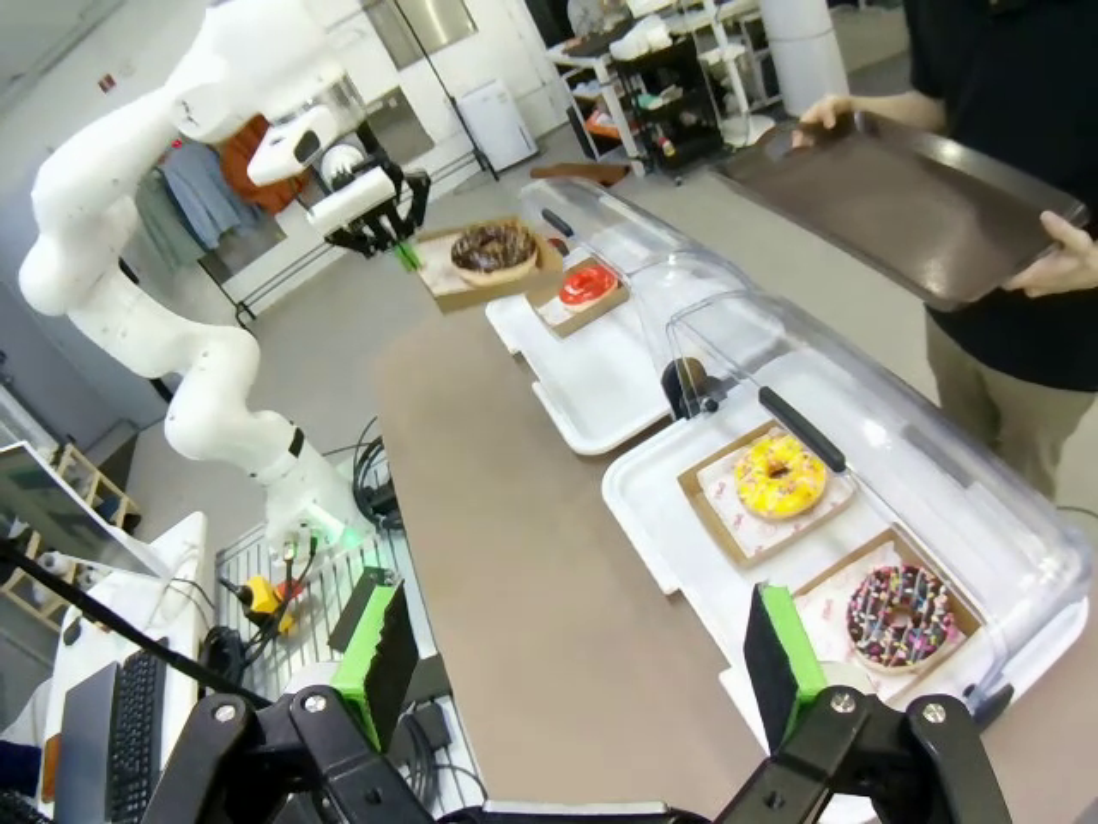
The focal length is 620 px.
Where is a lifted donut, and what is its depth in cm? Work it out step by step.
Location: (494, 248)
Edge pixels: (451, 260), (536, 247)
Apparent size = √((536 − 451)² + (260 − 247)²) = 86 px
Actual size ≈ 9.0 cm
Distance = focal length × actual size ÷ apparent size = 620 × 9.0 ÷ 86 = 64.9 cm
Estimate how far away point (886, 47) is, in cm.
330.8
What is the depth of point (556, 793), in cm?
49.5
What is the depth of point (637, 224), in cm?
75.2
